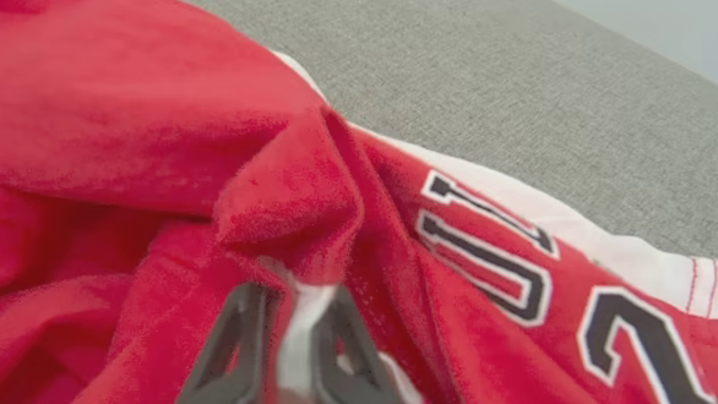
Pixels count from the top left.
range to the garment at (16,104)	5.3 inches
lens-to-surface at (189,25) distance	6.3 inches
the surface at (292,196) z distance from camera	4.2 inches
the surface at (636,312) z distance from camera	4.8 inches
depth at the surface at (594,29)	11.6 inches
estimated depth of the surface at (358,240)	4.6 inches
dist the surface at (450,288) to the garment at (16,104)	4.2 inches
